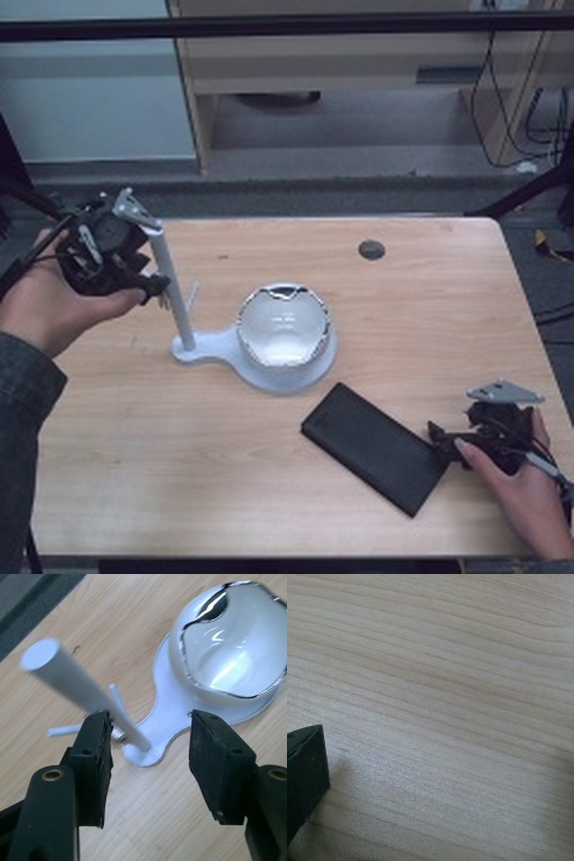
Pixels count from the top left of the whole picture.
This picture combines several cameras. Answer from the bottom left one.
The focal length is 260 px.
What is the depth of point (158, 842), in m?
0.32
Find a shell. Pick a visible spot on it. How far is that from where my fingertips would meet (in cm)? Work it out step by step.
Where the fingertips would meet: pixel (148, 732), depth ≈ 11.2 cm
Shell: pixel (236, 640), depth ≈ 34.1 cm
Ahead = object depth − fingertip depth = 34.1 − 11.2 = 22.9 cm
Right of the fingertips ≈ 13.8 cm
Down from the fingertips ≈ -10.8 cm
Total distance = √(ahead² + right² + down²) = √(22.9² + 13.8² + (-10.8)²) = 28.8 cm
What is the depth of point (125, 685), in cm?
38.8
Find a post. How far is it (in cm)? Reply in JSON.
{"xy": [68, 678], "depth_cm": 13.9}
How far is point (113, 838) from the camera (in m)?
0.33
